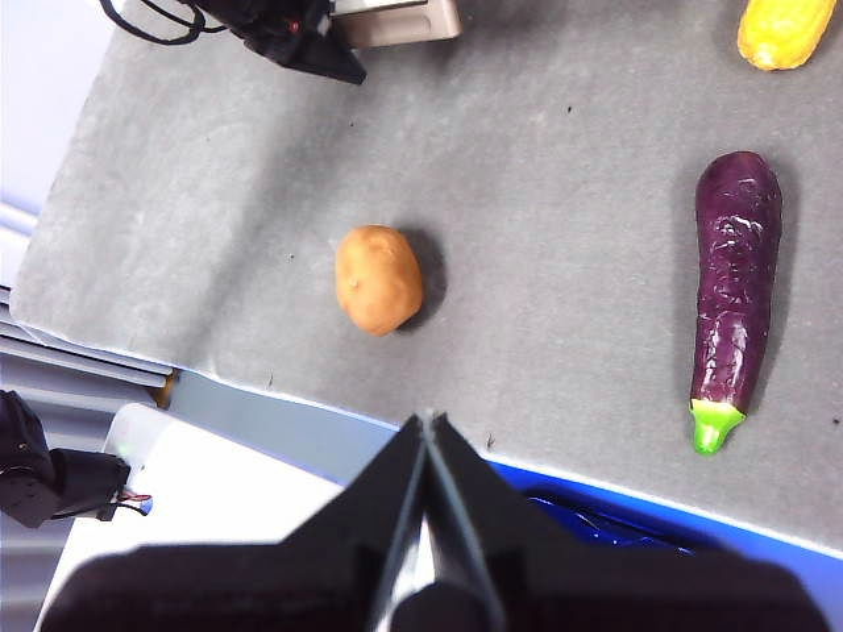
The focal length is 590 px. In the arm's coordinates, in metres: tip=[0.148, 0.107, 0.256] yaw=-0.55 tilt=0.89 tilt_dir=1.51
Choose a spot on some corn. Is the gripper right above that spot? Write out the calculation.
Corn: at (780, 32)
Where the gripper would land: (650, 509)
Offset right in the picture: about 0.112 m
Offset up in the picture: about 0.252 m
Picture right, in the arm's axes = (cos(yaw), sin(yaw)) = (cos(-0.55), sin(-0.55)) = (0.853, -0.523)
Picture up, in the arm's axes = (-sin(yaw), cos(yaw)) = (0.523, 0.853)
Move = offset right * picture right + offset up * picture up = 0.112 * (0.853, -0.523) + 0.252 * (0.523, 0.853) = (0.227, 0.156) m
New position = tip + move = (0.148, 0.107) + (0.227, 0.156) = (0.375, 0.263) m
Length of the move = sqrt(0.227^2 + 0.156^2) = 0.275 m
Lined up (within 0.02 m)? 0.275 >= 0.02, so no
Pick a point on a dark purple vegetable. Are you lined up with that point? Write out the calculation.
Dark purple vegetable: at (739, 196)
Where the gripper would land: (650, 509)
Offset right in the picture: about 0.074 m
Offset up in the picture: about 0.153 m
Picture right, in the arm's axes = (cos(yaw), sin(yaw)) = (cos(-0.55), sin(-0.55)) = (0.853, -0.523)
Picture up, in the arm's axes = (-sin(yaw), cos(yaw)) = (0.523, 0.853)
Move = offset right * picture right + offset up * picture up = 0.074 * (0.853, -0.523) + 0.153 * (0.523, 0.853) = (0.143, 0.092) m
New position = tip + move = (0.148, 0.107) + (0.143, 0.092) = (0.291, 0.199) m
Length of the move = sqrt(0.143^2 + 0.092^2) = 0.170 m
Lined up (within 0.02 m)? 0.170 >= 0.02, so no
